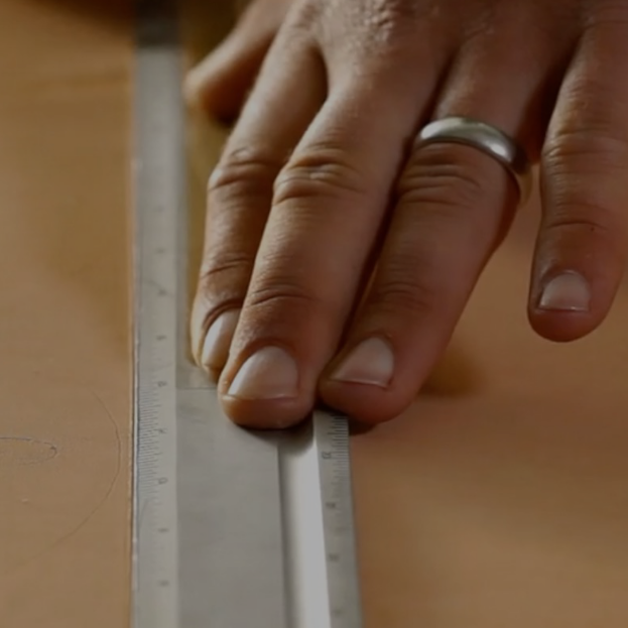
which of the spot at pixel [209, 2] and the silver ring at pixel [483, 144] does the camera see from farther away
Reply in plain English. Of the spot at pixel [209, 2] and the silver ring at pixel [483, 144], the one with the larger depth is the spot at pixel [209, 2].
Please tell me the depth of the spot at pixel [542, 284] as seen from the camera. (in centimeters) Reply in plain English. From the lens, the spot at pixel [542, 284] is about 33.9 cm away.
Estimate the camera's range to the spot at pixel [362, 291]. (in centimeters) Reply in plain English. The range from the camera to the spot at pixel [362, 291] is 35.7 cm.
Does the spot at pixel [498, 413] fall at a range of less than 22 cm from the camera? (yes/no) No.
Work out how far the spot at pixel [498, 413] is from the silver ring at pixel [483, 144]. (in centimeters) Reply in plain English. As the crow flies, the spot at pixel [498, 413] to the silver ring at pixel [483, 144] is 5.3 cm.
